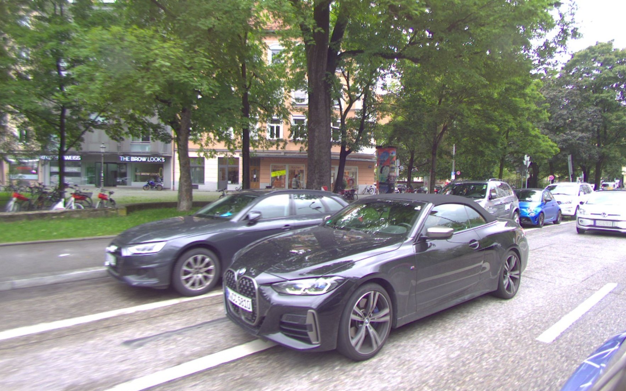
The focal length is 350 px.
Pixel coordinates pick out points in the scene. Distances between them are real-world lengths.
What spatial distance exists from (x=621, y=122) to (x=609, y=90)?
134 inches

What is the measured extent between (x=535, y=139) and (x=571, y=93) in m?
16.1

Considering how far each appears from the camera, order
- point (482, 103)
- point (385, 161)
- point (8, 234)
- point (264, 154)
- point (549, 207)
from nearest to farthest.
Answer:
1. point (8, 234)
2. point (549, 207)
3. point (482, 103)
4. point (385, 161)
5. point (264, 154)

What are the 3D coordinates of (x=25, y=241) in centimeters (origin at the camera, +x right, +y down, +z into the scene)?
(-591, 91, 725)

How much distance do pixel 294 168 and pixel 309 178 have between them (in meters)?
21.3

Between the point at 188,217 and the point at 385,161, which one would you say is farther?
the point at 385,161

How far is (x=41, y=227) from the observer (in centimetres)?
869

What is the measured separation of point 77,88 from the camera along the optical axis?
8.73 metres

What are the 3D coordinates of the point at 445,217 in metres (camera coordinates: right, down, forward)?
(1.75, 0.28, 4.64)

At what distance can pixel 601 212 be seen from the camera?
11357mm

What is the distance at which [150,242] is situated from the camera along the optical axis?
15.0ft

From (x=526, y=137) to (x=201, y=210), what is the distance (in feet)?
89.1

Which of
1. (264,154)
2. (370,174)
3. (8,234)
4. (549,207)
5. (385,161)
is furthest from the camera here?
(370,174)

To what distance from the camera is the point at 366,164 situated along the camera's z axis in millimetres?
38258

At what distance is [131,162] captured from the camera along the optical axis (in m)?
35.7

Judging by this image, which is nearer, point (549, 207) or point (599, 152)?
point (549, 207)

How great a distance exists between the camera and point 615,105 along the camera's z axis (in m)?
37.2

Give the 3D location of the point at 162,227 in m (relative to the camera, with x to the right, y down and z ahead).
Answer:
(-2.11, 0.43, 4.97)

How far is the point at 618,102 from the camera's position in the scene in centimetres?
3464

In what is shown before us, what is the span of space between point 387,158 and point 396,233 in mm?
20286

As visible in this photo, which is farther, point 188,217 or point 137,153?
point 137,153

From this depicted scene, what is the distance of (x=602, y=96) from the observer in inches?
1372

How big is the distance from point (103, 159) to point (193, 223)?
36.6m
